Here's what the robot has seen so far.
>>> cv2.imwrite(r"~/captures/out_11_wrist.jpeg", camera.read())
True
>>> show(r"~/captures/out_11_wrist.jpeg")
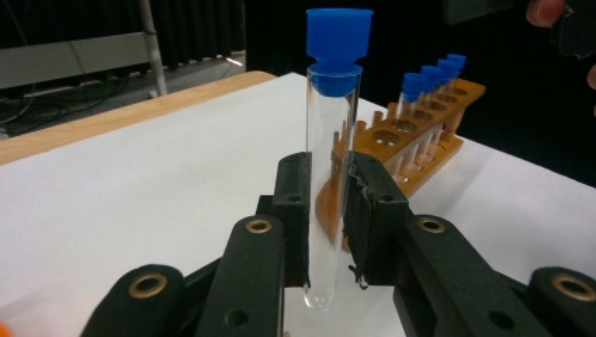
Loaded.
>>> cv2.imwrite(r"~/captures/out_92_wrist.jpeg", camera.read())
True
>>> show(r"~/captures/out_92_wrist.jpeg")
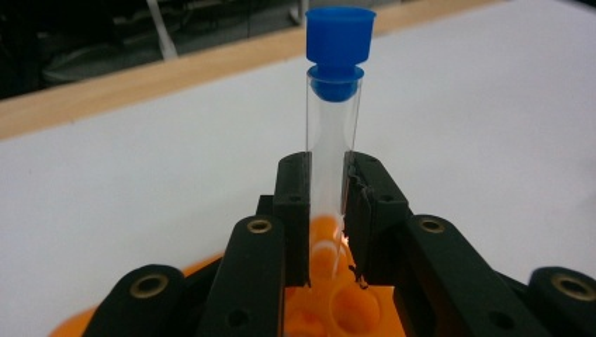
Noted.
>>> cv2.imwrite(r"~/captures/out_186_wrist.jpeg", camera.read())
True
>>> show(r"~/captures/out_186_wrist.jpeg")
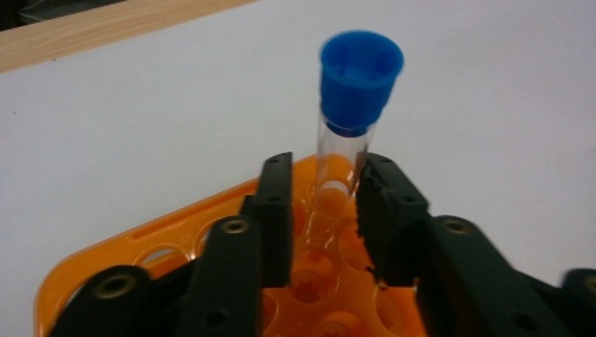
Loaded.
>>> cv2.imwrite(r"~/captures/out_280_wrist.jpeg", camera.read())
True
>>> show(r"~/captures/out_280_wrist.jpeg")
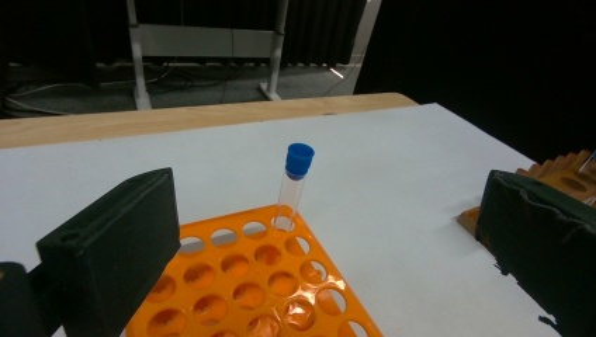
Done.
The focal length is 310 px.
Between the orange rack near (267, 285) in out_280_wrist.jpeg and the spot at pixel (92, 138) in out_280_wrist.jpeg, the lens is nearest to the orange rack near (267, 285) in out_280_wrist.jpeg.
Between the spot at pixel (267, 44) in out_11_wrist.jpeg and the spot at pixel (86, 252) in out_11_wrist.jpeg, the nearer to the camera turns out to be the spot at pixel (86, 252) in out_11_wrist.jpeg.
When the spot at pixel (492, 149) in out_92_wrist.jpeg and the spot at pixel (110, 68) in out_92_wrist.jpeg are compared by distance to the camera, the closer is the spot at pixel (492, 149) in out_92_wrist.jpeg.
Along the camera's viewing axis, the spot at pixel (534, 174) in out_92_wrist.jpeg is 21.5 cm out.
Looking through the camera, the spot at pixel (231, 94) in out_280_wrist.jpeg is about 187.6 cm away.
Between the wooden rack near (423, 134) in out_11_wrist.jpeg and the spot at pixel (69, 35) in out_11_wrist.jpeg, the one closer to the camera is the wooden rack near (423, 134) in out_11_wrist.jpeg.
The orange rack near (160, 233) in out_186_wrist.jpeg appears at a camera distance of 11.0 cm.
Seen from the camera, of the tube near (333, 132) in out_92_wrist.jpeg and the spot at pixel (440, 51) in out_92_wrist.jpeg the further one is the spot at pixel (440, 51) in out_92_wrist.jpeg.
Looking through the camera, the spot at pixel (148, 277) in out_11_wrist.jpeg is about 6.2 cm away.
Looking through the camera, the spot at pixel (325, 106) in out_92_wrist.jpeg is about 6.9 cm away.
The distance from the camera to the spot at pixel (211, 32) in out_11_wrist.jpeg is 228.2 cm.
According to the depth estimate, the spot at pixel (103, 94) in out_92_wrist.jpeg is 30.7 cm from the camera.
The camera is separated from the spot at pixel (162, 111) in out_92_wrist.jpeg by 26.2 cm.
